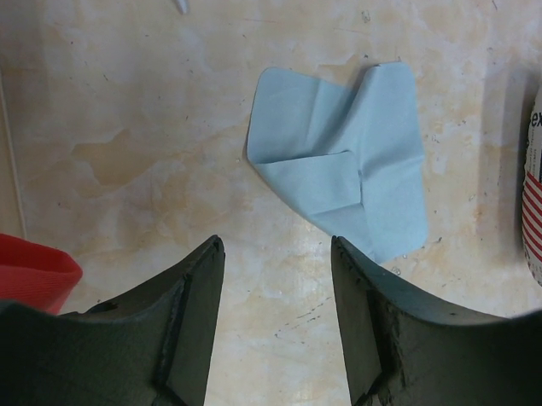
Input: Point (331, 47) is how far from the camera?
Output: From where the picture was taken, point (331, 47) is about 20.9 cm away.
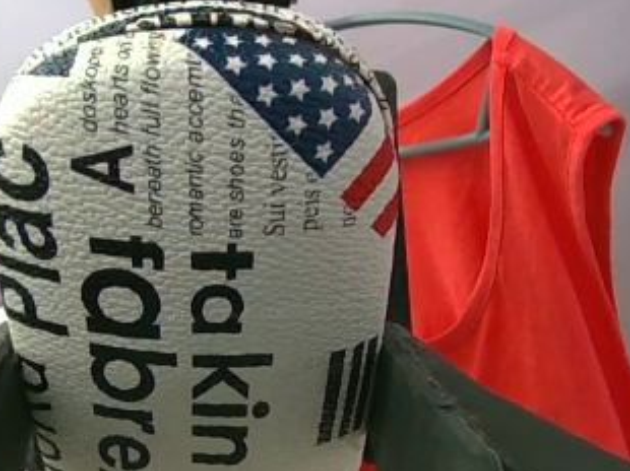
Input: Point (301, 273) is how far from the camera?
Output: From where the picture was taken, point (301, 273) is about 11.1 cm away.
